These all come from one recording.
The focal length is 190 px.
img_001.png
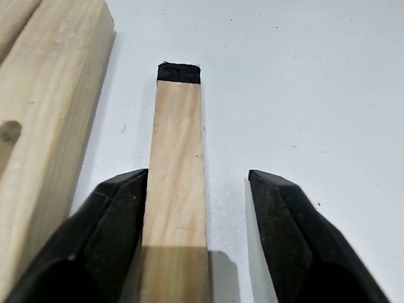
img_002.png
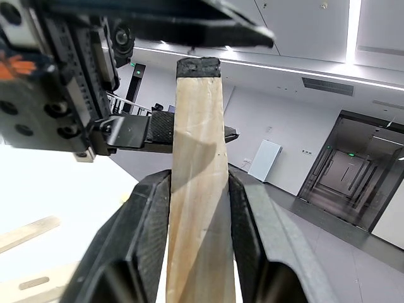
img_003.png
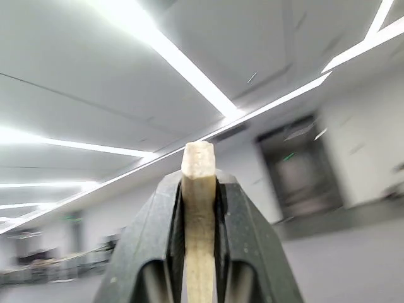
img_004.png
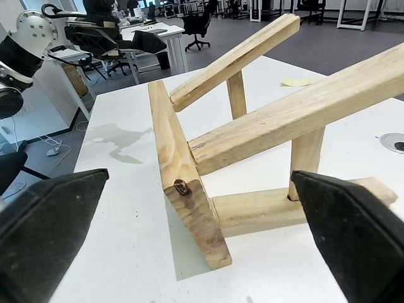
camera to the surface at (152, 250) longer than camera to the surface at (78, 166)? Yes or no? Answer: no
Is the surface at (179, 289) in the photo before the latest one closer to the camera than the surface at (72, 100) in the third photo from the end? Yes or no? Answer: yes
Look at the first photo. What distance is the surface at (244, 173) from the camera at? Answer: 104 millimetres
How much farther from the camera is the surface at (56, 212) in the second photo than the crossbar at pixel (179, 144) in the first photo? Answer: 274 millimetres
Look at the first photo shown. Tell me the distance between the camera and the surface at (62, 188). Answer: 84 millimetres
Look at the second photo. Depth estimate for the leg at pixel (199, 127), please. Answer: 101 millimetres
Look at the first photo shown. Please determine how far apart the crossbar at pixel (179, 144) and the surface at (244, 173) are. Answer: 39 millimetres
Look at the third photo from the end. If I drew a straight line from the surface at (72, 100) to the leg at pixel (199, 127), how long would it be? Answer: 63 millimetres
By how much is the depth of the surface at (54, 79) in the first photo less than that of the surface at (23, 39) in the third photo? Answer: 1286 millimetres
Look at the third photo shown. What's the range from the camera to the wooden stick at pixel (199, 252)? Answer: 85 millimetres
